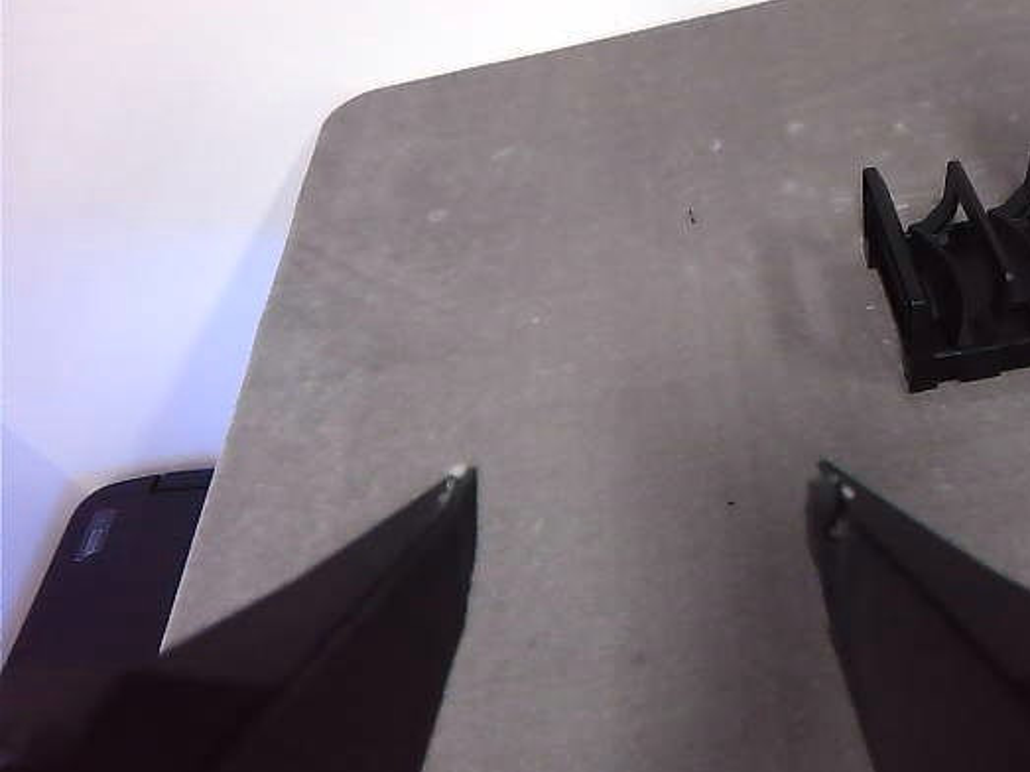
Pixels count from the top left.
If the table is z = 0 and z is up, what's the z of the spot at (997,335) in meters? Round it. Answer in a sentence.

It's 0.02 meters up.

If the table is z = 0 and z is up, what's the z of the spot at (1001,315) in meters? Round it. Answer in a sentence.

It's 0.02 meters up.

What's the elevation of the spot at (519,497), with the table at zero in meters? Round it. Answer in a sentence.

It's 0.00 meters up.

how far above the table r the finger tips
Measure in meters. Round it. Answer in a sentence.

The tips are 0.34 meters up.

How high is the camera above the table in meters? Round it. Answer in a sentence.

It's 0.45 meters up.

